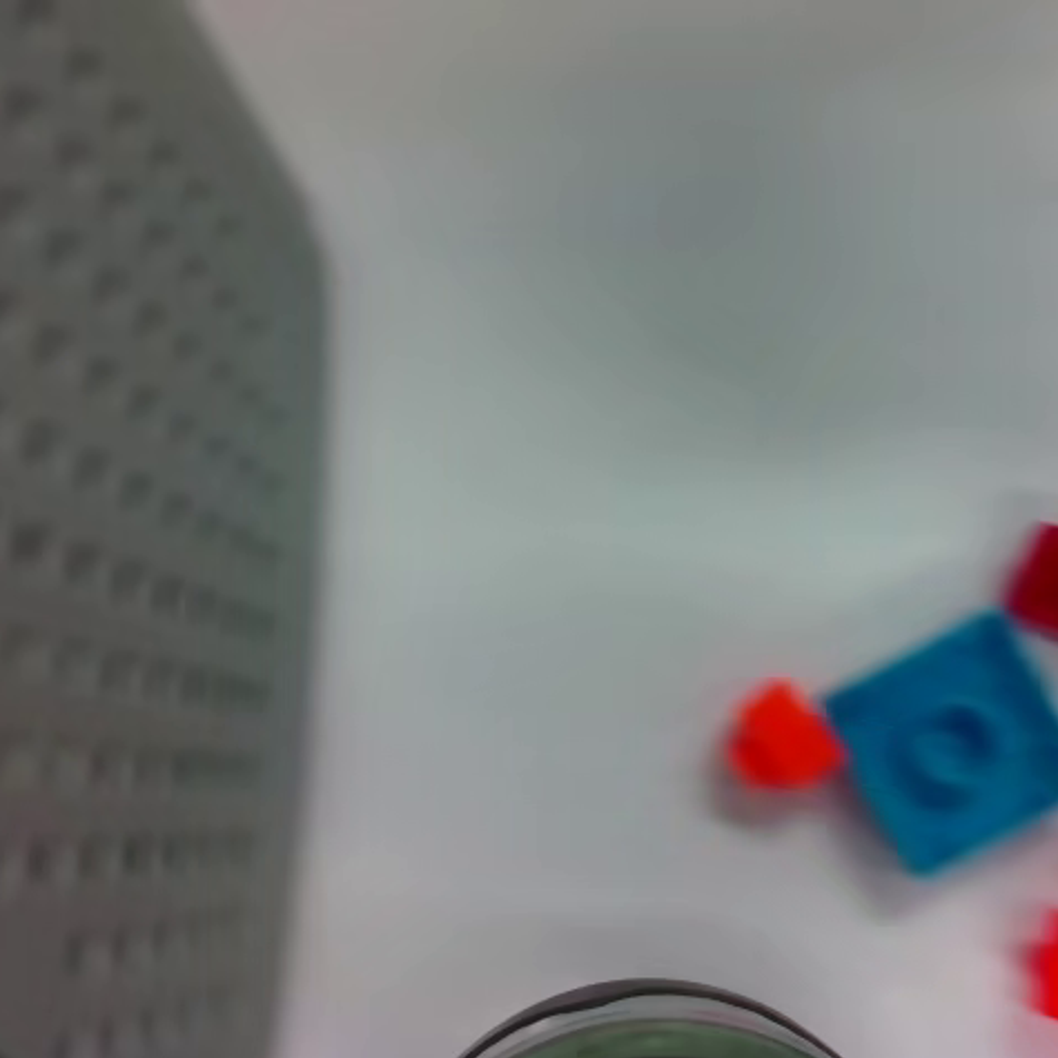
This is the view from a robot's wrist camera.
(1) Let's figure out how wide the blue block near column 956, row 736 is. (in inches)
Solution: 1.2 in.
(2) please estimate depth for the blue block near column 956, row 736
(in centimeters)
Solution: 20.8 cm.
